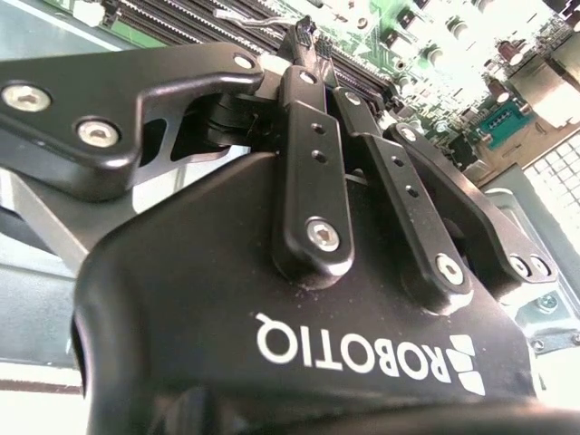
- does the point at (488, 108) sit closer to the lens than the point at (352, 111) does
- no
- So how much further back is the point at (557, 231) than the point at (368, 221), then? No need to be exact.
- 14 cm
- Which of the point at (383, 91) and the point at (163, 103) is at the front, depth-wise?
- the point at (163, 103)
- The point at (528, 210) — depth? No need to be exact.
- 23 cm
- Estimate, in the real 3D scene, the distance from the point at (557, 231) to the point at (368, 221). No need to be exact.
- 20 cm
